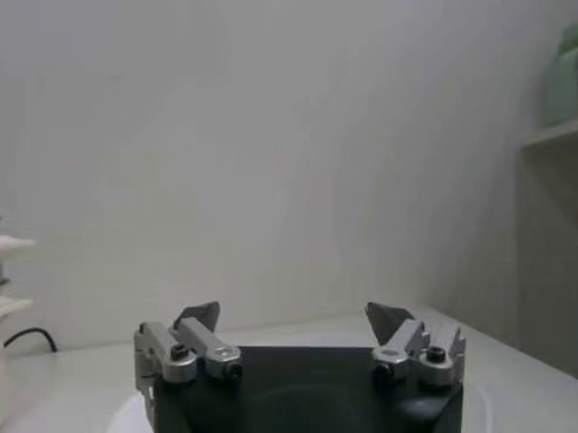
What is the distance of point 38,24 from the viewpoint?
64.2 cm

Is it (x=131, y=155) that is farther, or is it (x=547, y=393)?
(x=131, y=155)

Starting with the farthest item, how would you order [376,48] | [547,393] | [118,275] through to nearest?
1. [376,48]
2. [118,275]
3. [547,393]

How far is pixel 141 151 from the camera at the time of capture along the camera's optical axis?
66.1 cm

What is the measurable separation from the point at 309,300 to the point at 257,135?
0.307 meters

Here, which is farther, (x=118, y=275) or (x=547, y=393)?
(x=118, y=275)

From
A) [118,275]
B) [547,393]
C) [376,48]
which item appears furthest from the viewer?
[376,48]

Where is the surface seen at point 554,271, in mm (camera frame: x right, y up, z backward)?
(501, -105, -740)

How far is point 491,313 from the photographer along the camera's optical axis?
727 millimetres

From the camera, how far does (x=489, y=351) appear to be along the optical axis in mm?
477

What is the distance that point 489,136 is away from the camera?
0.730 meters

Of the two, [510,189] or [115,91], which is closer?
[115,91]

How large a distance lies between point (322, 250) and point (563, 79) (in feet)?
1.713

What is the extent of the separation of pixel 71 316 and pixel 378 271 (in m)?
0.543

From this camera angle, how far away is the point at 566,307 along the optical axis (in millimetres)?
741

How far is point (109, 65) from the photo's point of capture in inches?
25.79

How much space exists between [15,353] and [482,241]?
2.783ft

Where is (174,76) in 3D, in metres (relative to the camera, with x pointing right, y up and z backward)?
(-0.200, 0.245, -0.667)

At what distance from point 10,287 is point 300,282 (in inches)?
19.62

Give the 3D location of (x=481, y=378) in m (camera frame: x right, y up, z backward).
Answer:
(0.202, -0.170, -0.410)

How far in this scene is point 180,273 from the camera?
66.6 centimetres

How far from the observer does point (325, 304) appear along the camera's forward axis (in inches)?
27.31

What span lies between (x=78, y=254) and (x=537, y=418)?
66.3 cm
